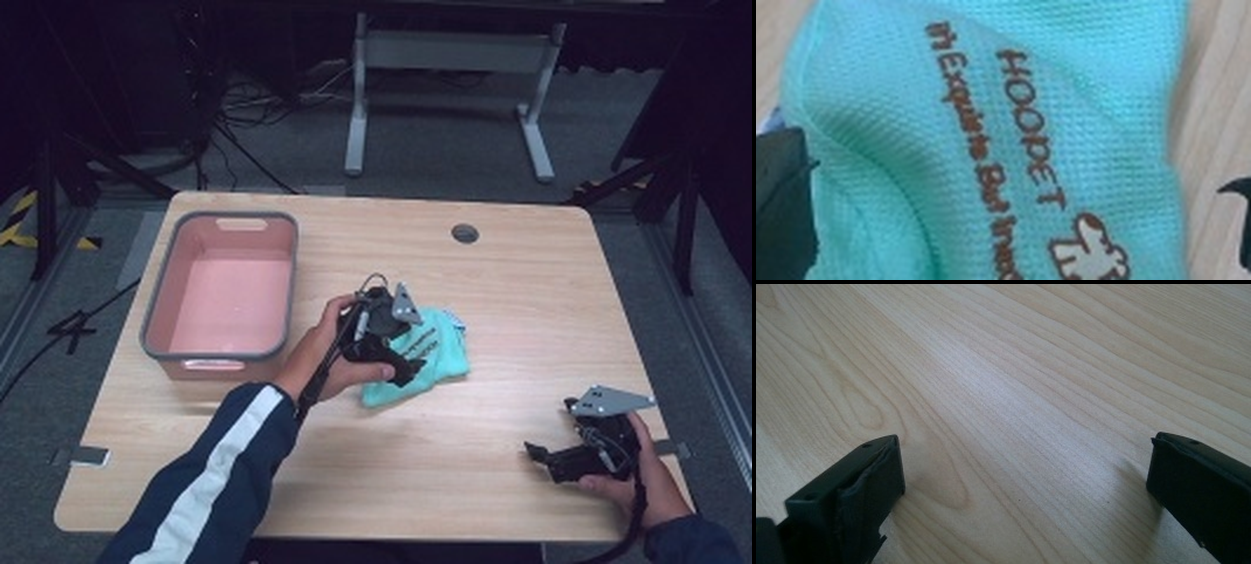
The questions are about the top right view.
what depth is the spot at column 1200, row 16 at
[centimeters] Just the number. 21.3
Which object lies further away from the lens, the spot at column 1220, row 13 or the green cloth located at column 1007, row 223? spot at column 1220, row 13
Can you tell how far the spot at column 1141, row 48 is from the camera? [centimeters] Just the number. 19.3
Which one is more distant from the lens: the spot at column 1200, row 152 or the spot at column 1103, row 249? spot at column 1200, row 152
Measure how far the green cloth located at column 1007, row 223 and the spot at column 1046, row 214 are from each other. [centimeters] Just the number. 1.1
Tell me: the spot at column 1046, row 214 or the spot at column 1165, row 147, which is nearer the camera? spot at column 1046, row 214
